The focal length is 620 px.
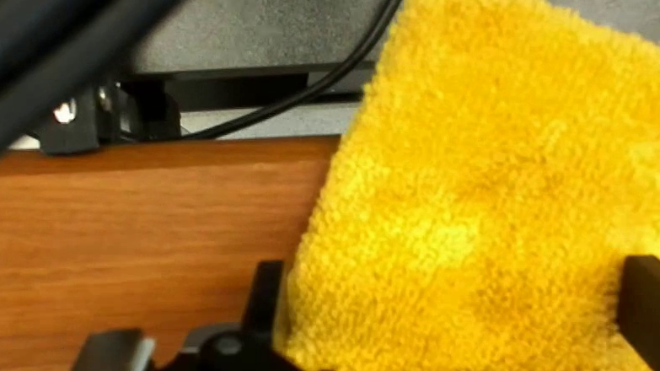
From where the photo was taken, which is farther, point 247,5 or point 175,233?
point 247,5

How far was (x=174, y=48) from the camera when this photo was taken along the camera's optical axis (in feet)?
0.699

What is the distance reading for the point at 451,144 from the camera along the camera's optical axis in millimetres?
160

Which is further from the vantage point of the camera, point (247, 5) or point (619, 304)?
point (247, 5)

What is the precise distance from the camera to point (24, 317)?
0.538 feet

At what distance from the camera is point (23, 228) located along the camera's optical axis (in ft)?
0.538

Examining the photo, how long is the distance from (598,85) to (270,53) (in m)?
0.107

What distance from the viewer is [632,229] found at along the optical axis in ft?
0.516

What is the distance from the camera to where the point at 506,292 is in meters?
0.157

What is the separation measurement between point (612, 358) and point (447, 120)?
0.250 feet

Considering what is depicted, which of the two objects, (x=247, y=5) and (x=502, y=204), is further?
(x=247, y=5)

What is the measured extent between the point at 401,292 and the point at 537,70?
67 millimetres

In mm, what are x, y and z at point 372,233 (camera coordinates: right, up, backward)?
(11, -12, -156)

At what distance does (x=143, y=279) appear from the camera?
0.540ft

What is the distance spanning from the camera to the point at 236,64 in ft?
0.701

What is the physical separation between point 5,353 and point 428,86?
0.131 metres

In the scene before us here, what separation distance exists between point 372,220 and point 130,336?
0.067 m

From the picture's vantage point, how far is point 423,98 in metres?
0.161

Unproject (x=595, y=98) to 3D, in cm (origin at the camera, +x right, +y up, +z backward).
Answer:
(6.9, 2.3, -15.9)

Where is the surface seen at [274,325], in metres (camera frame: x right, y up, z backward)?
(-0.011, -0.029, -0.126)

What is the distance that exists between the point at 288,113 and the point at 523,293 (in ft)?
0.348
